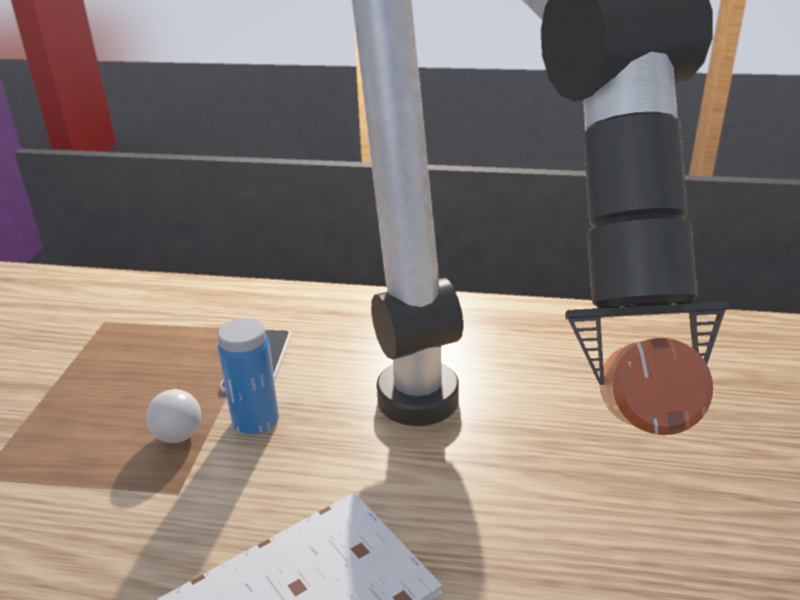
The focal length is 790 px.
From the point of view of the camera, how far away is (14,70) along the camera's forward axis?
5508 millimetres

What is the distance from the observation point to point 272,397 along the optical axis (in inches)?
39.18

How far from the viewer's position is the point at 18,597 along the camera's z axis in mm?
807

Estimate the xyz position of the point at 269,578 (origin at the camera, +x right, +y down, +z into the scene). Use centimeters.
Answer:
(-13.3, 28.5, 80.3)

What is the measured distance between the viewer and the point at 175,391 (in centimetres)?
98.4

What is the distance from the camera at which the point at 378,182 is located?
0.908 metres

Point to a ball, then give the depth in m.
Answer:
(173,416), 0.960 m

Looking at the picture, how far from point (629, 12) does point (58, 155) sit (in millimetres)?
1249

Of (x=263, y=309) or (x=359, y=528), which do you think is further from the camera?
(x=263, y=309)

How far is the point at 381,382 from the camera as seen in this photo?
1038 mm

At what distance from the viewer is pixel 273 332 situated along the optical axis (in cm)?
119.2

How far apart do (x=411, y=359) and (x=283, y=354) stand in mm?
248

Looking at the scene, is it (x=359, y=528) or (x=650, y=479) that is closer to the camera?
(x=359, y=528)

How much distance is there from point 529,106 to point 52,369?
3814 mm

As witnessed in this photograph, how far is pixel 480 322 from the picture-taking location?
1.216 meters

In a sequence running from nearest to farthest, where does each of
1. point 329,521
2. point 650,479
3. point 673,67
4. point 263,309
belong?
point 673,67, point 329,521, point 650,479, point 263,309

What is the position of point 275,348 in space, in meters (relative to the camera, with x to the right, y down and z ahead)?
(-0.183, 0.071, 1.156)

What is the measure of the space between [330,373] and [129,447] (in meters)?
0.284
